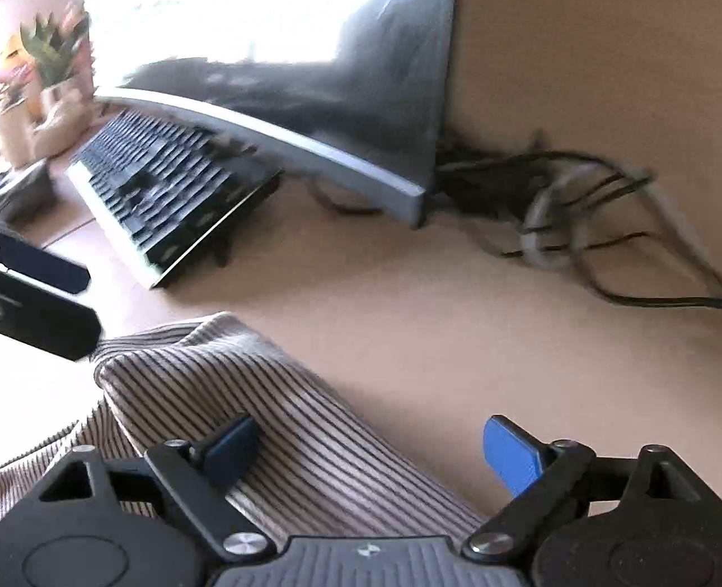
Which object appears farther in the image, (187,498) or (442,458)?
(442,458)

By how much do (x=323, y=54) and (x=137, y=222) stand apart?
0.695 ft

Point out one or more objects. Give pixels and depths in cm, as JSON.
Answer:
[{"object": "garment", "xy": [230, 380], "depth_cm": 15.1}]

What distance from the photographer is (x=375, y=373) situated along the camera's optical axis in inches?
9.40

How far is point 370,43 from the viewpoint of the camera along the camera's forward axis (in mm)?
221

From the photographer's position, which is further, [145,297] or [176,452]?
[145,297]

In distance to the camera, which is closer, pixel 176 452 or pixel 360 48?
pixel 176 452

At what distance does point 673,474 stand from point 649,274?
29.0cm

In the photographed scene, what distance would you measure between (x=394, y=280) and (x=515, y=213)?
12.9cm

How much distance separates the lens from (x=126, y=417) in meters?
0.133

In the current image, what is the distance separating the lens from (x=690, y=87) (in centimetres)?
22.4

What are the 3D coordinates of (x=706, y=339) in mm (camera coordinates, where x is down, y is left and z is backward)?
(29, -260, -244)

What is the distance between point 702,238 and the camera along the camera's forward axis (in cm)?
26.4

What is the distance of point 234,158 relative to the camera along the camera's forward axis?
361 mm

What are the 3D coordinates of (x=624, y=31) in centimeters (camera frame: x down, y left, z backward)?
(-21.2, -20.6, -24.4)

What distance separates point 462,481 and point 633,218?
27.1cm

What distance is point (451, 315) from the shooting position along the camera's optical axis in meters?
0.276

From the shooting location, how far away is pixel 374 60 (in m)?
0.224
